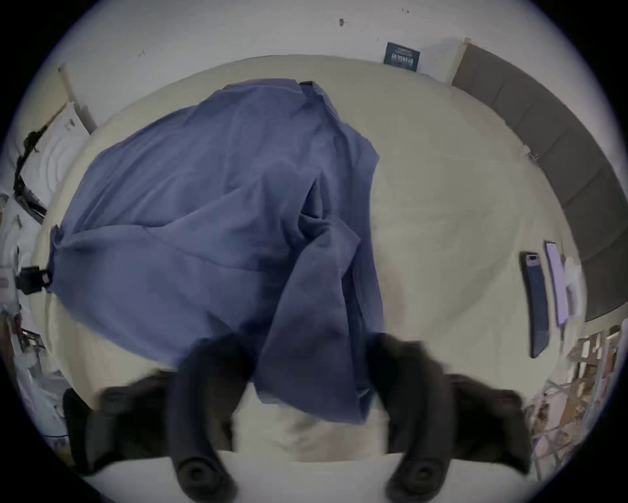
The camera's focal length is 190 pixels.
nearer to lens (pixel 457,219 / pixel 445,339): pixel 445,339
camera proximity pixel 247,322 vs pixel 439,195: pixel 247,322
pixel 231,126 depth: 7 inches
depth to pixel 449,142: 8 inches
viewer distance to pixel 201,319: 5 inches
